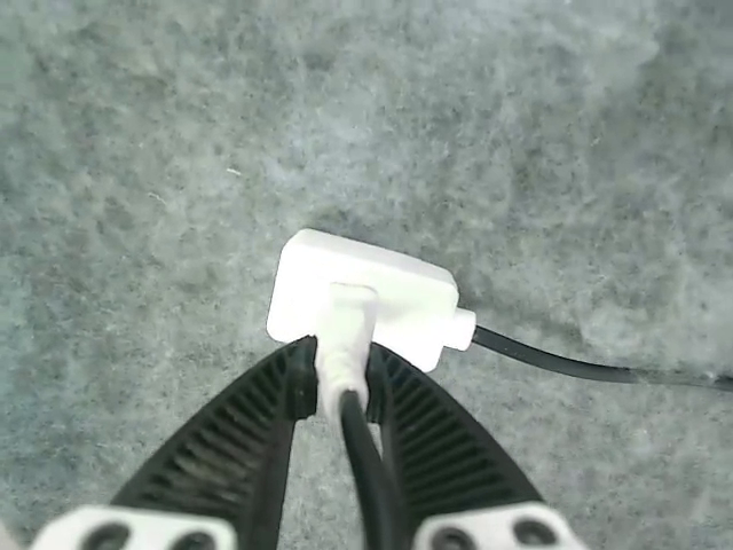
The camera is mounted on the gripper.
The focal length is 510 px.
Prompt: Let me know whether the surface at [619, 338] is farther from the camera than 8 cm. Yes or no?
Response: yes

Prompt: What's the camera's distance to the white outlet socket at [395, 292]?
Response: approximately 14.5 cm

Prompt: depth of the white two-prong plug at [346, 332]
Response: approximately 13.1 cm

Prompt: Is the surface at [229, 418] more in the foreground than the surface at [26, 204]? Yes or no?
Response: yes

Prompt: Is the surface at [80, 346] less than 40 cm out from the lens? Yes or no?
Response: yes

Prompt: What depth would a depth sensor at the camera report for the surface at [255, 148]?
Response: approximately 14.5 cm

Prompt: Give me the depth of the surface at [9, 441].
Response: approximately 18.3 cm

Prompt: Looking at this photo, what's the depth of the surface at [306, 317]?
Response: approximately 15.0 cm

